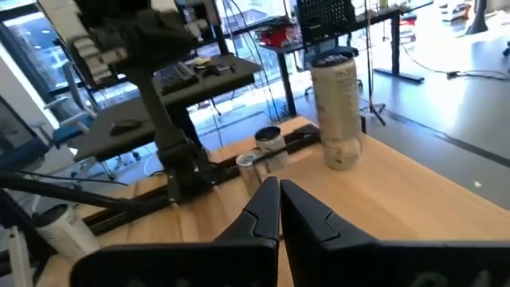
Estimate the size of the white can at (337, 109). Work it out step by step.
Physical span ~ 16.0 cm
Edges: (332, 53), (343, 169)
Span in the image = sqrt((343 - 332)**2 + (169 - 53)**2) = 117 px
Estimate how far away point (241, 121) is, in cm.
305.4
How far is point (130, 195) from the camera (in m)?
0.740
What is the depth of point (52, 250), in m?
0.601
